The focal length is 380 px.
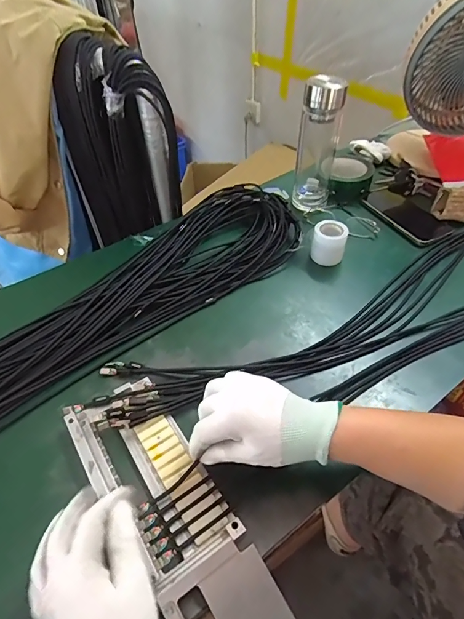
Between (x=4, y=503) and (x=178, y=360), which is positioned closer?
(x=4, y=503)

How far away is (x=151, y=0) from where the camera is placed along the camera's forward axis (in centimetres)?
177.6

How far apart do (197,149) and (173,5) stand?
656 mm

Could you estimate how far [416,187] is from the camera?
692 millimetres

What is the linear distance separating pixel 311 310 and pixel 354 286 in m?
0.08

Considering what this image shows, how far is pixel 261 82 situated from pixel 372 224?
1168mm

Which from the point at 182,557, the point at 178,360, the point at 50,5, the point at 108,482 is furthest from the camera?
the point at 50,5

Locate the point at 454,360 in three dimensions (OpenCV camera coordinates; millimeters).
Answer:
(271, 63, 462)

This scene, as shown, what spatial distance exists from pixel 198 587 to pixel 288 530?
0.09 m

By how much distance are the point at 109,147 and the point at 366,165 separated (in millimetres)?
446

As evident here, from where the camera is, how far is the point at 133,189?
64.4cm

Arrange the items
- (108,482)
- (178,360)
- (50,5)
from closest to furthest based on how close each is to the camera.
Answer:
(108,482)
(178,360)
(50,5)

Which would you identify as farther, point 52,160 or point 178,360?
point 52,160

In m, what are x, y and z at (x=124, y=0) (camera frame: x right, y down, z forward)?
(-0.235, -0.670, 0.824)

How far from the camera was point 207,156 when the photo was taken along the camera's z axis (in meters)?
2.18

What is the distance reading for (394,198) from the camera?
676mm

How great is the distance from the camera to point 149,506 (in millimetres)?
355

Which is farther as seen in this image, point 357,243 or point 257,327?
point 357,243

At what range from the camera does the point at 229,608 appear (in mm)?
308

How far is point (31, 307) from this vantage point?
0.62 m

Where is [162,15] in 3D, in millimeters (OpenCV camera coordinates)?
(-333, -1399, 1806)

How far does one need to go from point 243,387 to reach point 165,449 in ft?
0.35

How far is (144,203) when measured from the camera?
2.192 feet
